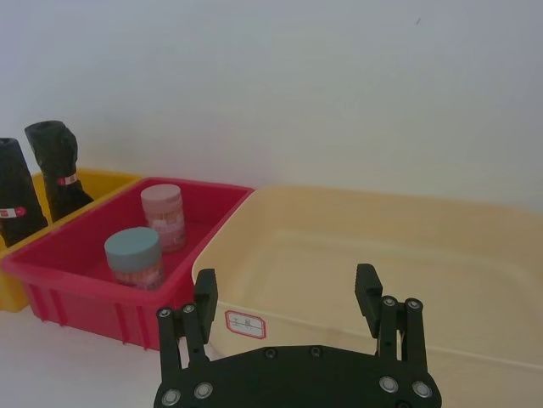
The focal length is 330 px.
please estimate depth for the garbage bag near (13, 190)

Roughly 35.1 centimetres.

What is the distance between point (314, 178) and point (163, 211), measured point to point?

Roughly 20.2 centimetres.

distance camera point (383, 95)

Roughly 39.1 centimetres.

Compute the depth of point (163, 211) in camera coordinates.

Roughly 41.1 centimetres.

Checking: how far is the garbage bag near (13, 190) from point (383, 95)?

Roughly 42.3 centimetres.

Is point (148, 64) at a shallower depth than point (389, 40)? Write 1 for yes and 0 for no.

0

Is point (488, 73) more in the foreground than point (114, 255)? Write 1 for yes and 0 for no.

0

